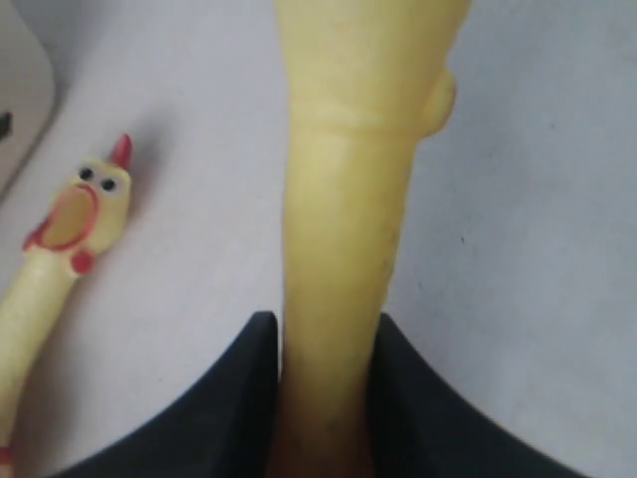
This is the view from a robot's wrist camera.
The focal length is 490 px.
- further back: the spot at pixel 576,84 or the spot at pixel 323,337: the spot at pixel 576,84
- nearer the camera, the spot at pixel 368,134 or the spot at pixel 506,52: the spot at pixel 368,134
- the spot at pixel 470,320 depth: 28 centimetres
